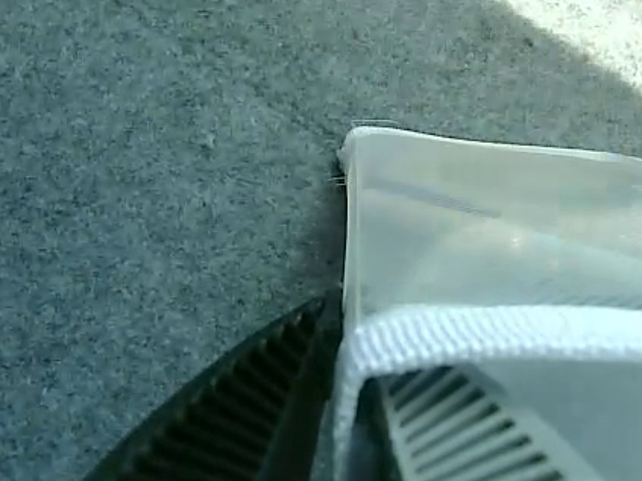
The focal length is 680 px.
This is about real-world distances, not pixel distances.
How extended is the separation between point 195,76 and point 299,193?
0.225 feet

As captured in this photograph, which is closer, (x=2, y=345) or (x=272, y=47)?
(x=2, y=345)

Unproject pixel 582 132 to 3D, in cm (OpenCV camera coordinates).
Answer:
(11.8, -4.9, 30.3)

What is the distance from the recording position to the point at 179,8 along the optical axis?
0.303m

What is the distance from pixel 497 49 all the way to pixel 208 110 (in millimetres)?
134

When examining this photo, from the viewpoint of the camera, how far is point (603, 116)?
305 mm

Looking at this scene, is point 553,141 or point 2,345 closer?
point 2,345

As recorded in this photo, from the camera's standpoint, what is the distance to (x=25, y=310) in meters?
0.272

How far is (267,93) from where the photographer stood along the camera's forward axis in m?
0.297

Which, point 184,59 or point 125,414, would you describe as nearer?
point 125,414

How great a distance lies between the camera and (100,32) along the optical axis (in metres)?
0.298

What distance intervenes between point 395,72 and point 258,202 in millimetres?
86

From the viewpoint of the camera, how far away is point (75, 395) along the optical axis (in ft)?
0.874

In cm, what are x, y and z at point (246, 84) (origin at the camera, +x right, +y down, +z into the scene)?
(-3.2, -6.8, 29.7)

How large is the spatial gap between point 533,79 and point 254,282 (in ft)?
0.512

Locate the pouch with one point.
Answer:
[562, 255]

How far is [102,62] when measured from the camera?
295 mm

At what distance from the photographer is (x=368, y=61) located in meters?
0.303
